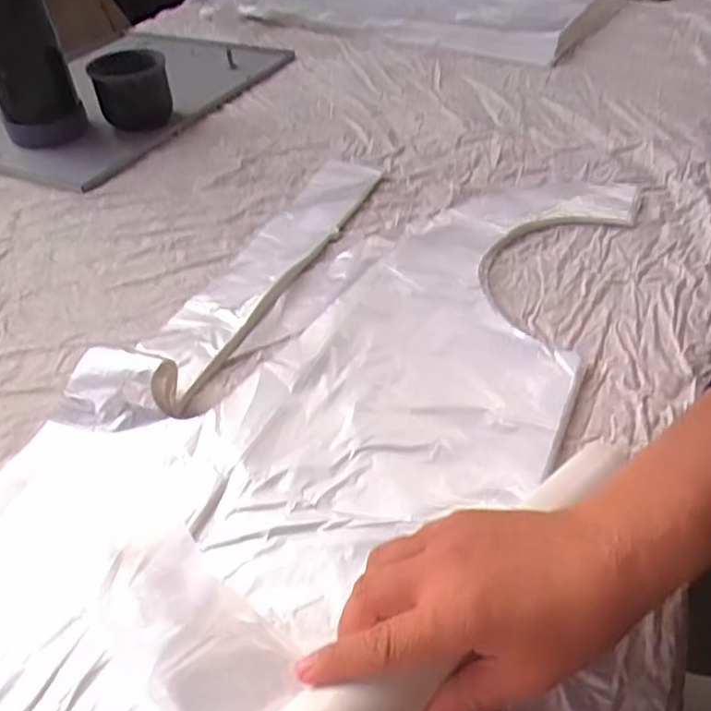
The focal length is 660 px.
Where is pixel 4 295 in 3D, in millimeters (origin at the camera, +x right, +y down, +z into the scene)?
(-301, -52, 567)

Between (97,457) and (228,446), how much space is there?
8.3 cm

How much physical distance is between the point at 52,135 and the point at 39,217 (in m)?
0.180

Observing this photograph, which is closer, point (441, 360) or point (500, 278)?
point (441, 360)

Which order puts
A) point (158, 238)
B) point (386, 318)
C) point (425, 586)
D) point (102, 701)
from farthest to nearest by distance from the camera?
point (158, 238) > point (386, 318) > point (102, 701) > point (425, 586)

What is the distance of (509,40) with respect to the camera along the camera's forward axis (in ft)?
3.094

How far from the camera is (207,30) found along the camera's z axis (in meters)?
1.076

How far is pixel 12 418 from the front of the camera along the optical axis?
0.453 metres

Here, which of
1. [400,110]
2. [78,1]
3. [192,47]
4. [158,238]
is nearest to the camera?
[158,238]

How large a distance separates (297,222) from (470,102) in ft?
1.044

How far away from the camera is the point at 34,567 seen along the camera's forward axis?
359 mm

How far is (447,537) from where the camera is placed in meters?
0.289

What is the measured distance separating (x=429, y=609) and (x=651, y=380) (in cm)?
26.1

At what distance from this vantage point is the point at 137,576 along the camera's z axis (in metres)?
0.312

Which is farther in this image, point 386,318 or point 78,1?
point 78,1

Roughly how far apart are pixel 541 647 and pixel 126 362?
310 millimetres

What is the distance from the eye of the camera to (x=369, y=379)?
0.455 metres

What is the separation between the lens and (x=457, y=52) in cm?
92.6

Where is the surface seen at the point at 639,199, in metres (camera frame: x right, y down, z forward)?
(0.258, -0.141, 0.606)

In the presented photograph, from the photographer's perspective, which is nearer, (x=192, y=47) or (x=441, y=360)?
(x=441, y=360)

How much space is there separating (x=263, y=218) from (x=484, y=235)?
209mm

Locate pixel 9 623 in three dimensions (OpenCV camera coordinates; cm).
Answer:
(-17.6, 13.6, 33.5)

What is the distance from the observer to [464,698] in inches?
10.79
